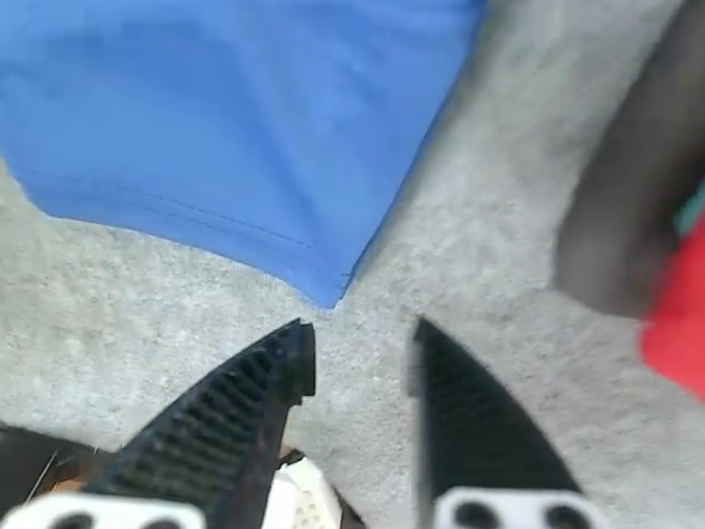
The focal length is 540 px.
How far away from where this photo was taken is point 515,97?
0.496ft

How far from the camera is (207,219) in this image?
0.186 meters

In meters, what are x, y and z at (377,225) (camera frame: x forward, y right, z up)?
(0.180, 0.008, 0.013)

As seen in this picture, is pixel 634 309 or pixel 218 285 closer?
pixel 634 309

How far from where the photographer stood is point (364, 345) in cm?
21.6

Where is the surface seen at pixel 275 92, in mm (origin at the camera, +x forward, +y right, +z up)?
(156, -22, 49)

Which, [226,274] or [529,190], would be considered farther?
[226,274]

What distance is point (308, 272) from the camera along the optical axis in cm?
19.5

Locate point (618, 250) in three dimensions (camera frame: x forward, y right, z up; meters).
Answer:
(0.151, 0.073, 0.004)

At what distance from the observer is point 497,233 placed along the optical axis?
0.179m

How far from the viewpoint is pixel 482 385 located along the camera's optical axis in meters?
0.109

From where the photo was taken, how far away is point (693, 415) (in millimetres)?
222

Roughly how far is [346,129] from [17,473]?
24.4cm

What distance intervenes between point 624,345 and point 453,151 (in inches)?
4.05

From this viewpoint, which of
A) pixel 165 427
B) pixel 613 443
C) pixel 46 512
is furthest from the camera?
pixel 613 443

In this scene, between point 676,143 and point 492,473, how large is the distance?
0.325 feet

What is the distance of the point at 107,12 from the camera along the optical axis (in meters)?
0.148

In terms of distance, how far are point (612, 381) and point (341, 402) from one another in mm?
110

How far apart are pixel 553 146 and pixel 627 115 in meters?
0.021

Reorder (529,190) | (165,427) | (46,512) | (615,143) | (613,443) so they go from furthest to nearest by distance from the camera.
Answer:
(613,443)
(529,190)
(615,143)
(165,427)
(46,512)

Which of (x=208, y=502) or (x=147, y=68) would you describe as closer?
(x=208, y=502)

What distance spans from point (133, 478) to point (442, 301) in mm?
134

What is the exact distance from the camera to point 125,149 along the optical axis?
0.172 m
